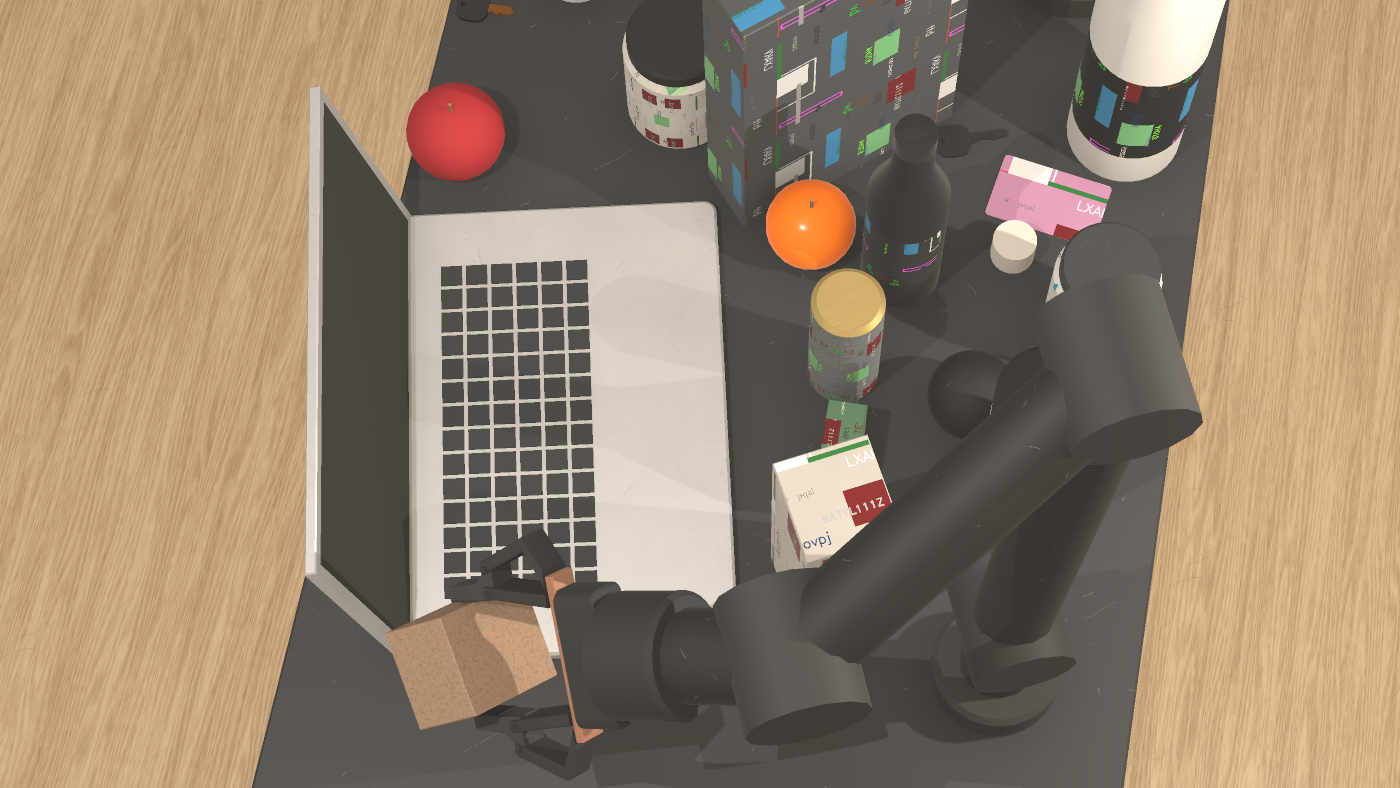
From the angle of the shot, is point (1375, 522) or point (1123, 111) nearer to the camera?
point (1123, 111)

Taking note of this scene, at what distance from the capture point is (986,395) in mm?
1952

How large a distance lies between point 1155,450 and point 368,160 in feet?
2.48

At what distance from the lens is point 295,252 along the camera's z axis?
293.2cm

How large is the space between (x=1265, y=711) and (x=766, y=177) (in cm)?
100.6

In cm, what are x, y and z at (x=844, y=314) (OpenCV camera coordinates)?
(10.1, -5.6, 190.0)

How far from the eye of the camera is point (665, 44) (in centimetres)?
200.5

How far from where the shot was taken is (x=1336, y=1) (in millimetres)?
3021

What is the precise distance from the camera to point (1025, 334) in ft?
6.68

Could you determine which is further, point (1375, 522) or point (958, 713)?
point (1375, 522)

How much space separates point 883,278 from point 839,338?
0.12m

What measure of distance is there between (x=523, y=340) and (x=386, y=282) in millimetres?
116

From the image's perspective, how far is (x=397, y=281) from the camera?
6.597 feet

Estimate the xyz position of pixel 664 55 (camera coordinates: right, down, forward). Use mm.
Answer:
(-26, -250, 2001)

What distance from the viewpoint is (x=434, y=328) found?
2.04 m

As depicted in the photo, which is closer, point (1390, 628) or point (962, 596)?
point (962, 596)

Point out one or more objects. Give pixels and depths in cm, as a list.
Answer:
- ball (963, 390): 195.3 cm
- card (1046, 198): 207.7 cm

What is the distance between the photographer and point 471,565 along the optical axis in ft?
6.45
